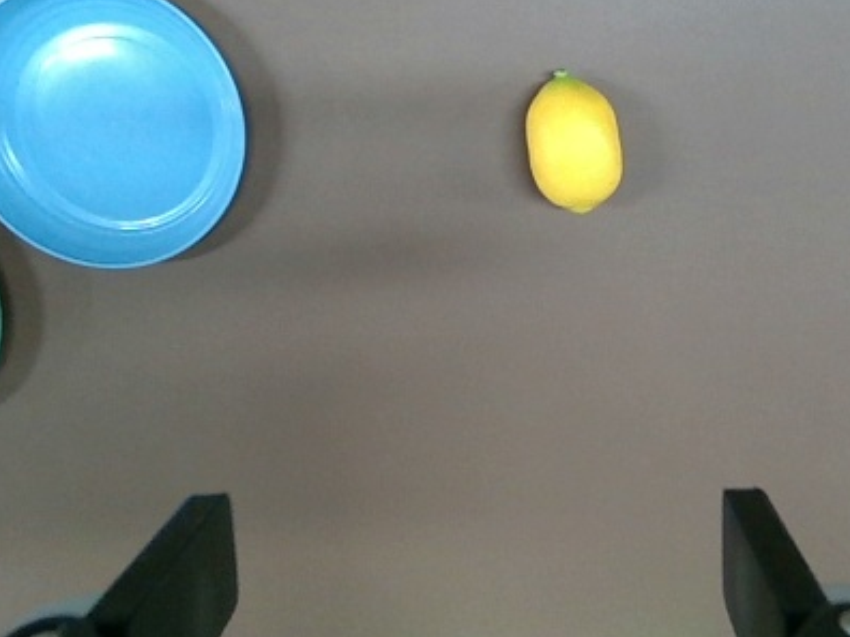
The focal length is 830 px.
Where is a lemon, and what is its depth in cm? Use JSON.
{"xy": [569, 121], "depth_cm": 52.7}
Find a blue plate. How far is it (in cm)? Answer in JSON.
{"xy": [93, 99], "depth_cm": 56.6}
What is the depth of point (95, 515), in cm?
65.3
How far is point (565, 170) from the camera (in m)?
0.530
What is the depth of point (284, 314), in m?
0.612
